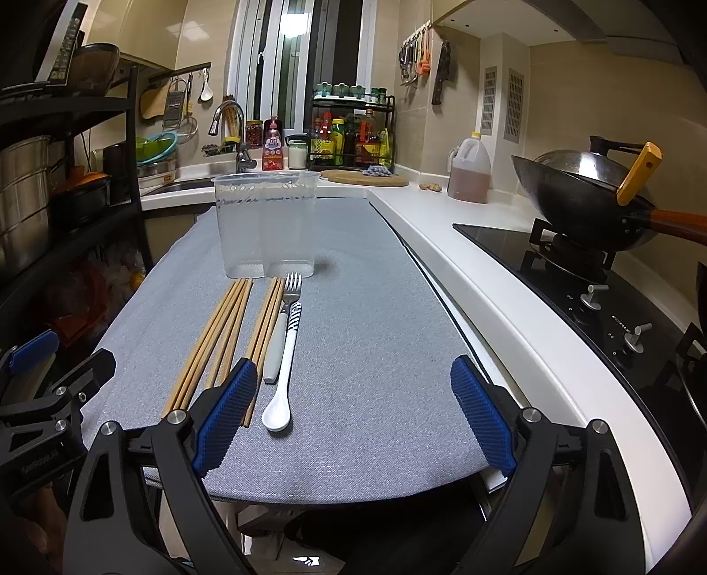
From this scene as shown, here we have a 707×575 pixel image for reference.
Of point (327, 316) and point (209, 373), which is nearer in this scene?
point (209, 373)

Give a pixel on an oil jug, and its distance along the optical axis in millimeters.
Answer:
(468, 170), 774 millimeters

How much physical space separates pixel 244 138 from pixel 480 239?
115.3 cm

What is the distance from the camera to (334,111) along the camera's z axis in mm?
1106

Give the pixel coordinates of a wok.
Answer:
(587, 199)

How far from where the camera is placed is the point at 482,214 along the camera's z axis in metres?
0.670

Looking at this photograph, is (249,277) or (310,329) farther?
(249,277)

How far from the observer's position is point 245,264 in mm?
393

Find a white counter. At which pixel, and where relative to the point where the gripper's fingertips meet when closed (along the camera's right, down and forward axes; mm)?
[486,274], offset (180, -57, 208)

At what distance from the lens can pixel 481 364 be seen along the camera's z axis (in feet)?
0.866

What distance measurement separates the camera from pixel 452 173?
0.824 metres

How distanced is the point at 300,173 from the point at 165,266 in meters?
0.310

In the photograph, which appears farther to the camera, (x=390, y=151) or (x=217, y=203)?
(x=390, y=151)

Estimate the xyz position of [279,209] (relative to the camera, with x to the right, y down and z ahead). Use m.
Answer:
(-0.102, -0.111, 0.358)

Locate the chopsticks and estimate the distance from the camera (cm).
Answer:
(214, 336), 27.6 cm

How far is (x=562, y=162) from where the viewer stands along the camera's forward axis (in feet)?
1.003

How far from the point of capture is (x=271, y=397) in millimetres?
219

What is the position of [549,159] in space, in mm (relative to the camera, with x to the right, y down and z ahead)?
(348, -231, 345)

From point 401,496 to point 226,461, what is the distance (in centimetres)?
13.2

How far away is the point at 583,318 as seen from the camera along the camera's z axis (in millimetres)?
246

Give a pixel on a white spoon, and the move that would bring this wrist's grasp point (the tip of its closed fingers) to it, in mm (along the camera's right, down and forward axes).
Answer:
[283,380], offset (-64, 45, 101)

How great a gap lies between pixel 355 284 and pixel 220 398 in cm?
32.4
